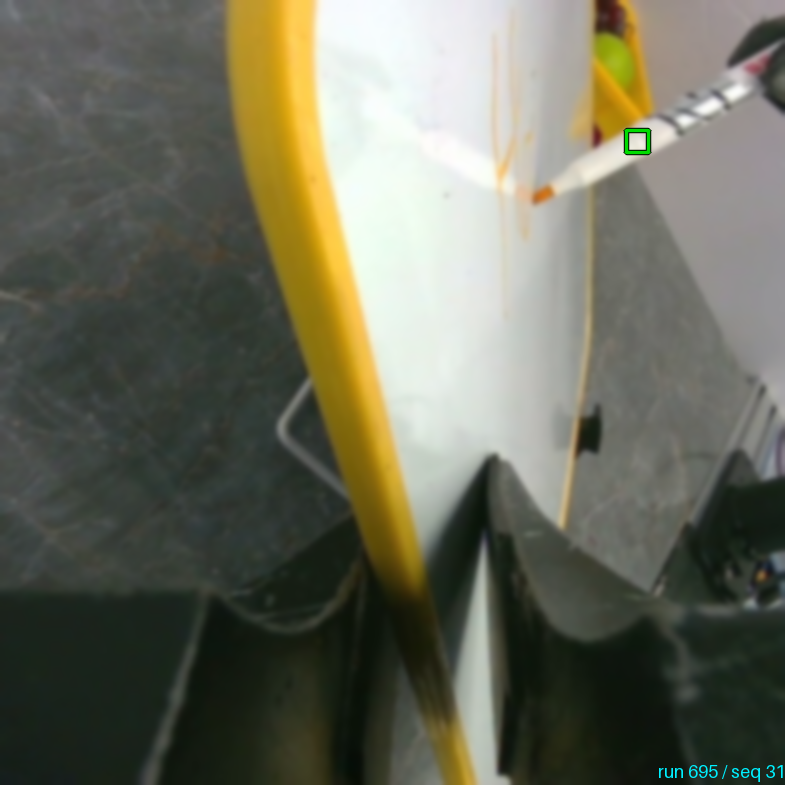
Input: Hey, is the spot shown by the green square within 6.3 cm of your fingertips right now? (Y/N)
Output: N
